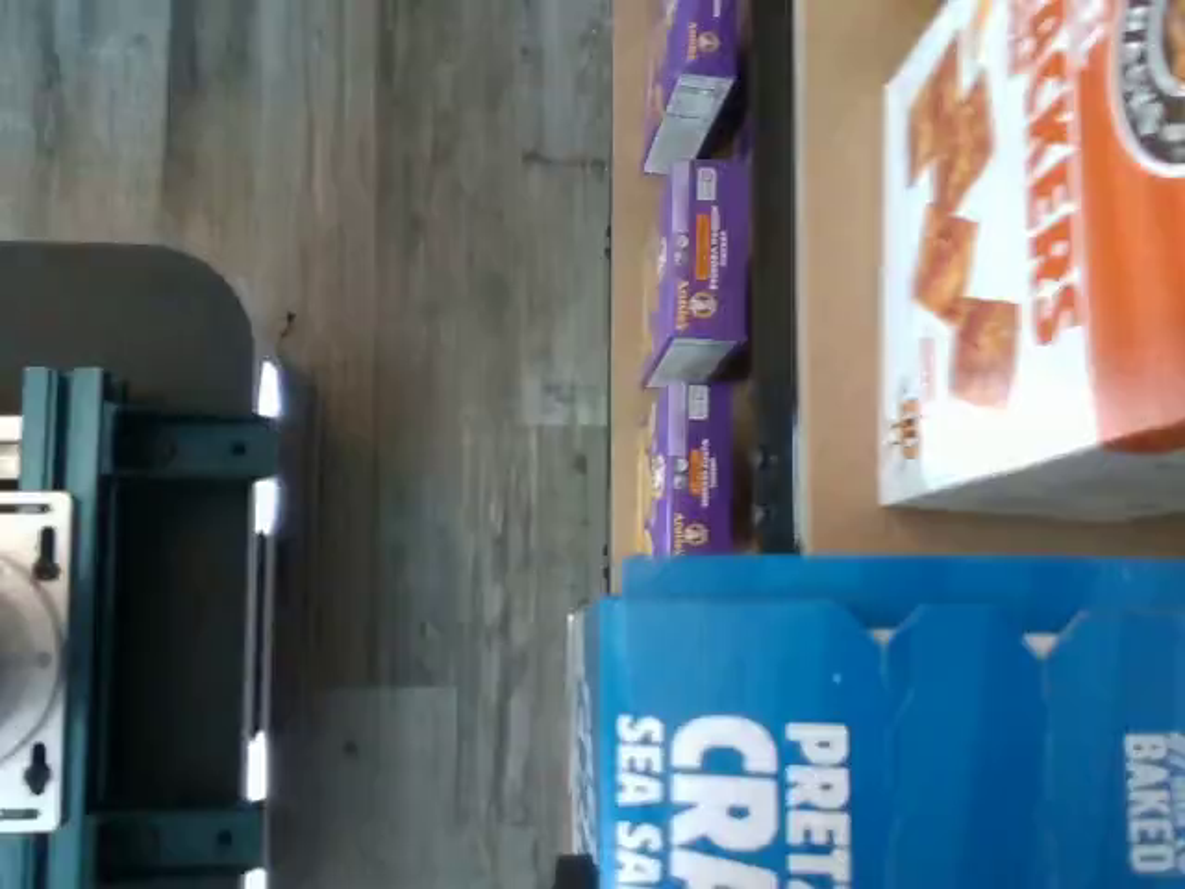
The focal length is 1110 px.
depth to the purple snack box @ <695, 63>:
84.4 centimeters.
